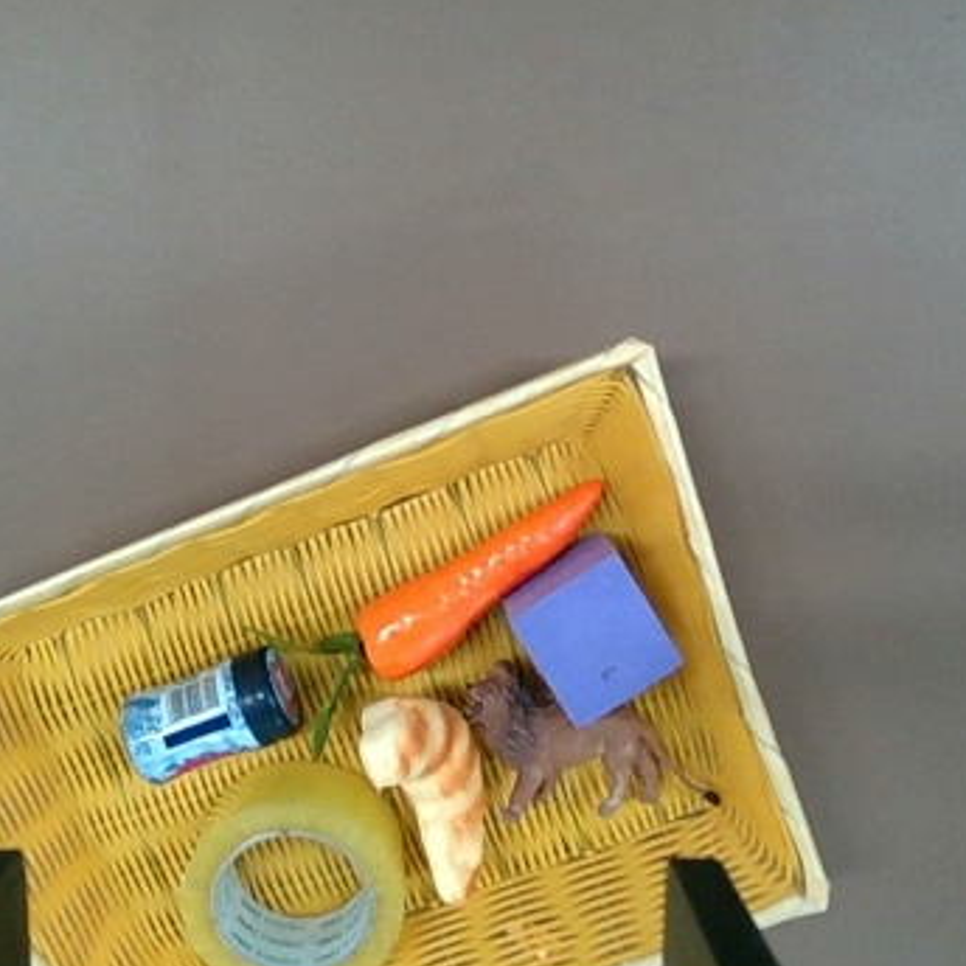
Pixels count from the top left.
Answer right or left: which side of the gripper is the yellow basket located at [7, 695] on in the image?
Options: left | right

left

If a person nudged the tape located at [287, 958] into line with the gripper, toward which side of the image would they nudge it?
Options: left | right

right

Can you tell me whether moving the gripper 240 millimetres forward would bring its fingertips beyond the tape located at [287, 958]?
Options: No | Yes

No

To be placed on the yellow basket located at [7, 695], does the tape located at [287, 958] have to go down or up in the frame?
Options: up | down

up

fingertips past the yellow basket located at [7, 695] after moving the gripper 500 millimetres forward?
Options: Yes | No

Yes

